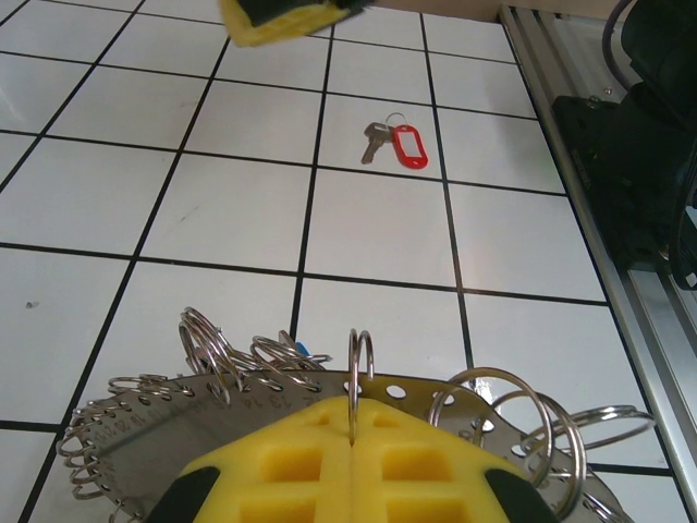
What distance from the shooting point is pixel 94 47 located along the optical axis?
38.7cm

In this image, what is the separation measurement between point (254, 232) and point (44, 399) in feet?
0.466

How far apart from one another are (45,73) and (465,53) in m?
0.398

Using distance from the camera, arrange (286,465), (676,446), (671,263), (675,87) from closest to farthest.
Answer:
(286,465), (676,446), (675,87), (671,263)

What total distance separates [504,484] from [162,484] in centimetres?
13.1

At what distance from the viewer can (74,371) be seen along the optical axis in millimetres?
214

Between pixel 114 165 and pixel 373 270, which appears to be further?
pixel 114 165

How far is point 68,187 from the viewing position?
0.284 m

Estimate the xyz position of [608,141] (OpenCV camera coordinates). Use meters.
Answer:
(0.206, -0.096, 0.335)

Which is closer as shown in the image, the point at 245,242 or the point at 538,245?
the point at 245,242

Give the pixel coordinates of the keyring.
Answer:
[188, 341]

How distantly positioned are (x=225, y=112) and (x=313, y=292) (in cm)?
18.7

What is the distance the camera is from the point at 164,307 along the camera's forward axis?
0.241 meters

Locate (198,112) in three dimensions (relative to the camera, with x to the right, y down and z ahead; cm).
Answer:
(-12.0, -12.2, 34.8)

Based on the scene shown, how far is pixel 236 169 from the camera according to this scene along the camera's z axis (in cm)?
31.3

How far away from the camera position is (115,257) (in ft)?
0.841

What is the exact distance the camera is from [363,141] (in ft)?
1.145

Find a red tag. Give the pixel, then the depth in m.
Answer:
(413, 160), 0.341 m

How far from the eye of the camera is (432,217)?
1.004 ft
